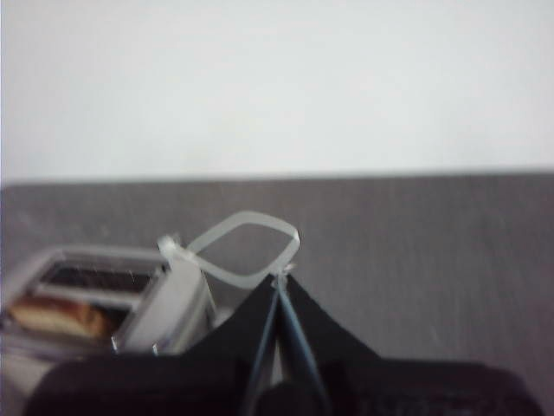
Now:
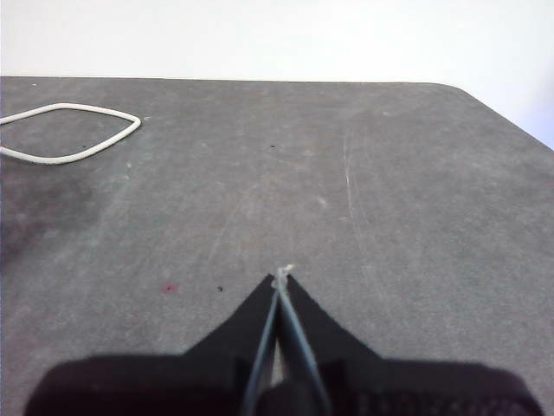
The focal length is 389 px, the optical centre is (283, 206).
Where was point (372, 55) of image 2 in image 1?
[502, 153]
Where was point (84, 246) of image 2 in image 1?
hidden
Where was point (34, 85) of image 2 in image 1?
[228, 189]
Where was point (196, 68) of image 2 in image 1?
[341, 167]
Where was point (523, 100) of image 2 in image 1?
out of view
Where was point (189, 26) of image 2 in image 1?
[337, 140]
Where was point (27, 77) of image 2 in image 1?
[221, 178]
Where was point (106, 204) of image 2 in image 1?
hidden
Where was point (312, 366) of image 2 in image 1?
on the gripper
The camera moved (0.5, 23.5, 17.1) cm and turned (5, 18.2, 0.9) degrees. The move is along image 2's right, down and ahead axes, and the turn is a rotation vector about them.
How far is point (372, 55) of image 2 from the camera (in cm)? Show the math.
Same point in image 1: (502, 153)
Lens distortion: small
Corrected for the turn = (502, 153) rotated by (-5, -18.2, -0.9) degrees = (358, 189)
Disparity in y = 189 - 55 = 134 px
Pixels from centre = 189 - 206 = -17 px
Depth = (focal length * move down - pixels from centre * move ahead) / disparity = (389 * 23.5 - (-17) * 17.1) / 134 = (9141.5 - (-290.7)) / 134 = 9432.2 / 134 = 70.4 cm
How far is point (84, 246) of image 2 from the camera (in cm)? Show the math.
Same point in image 1: hidden, so can't triangulate
Depth ~ 31.6 cm
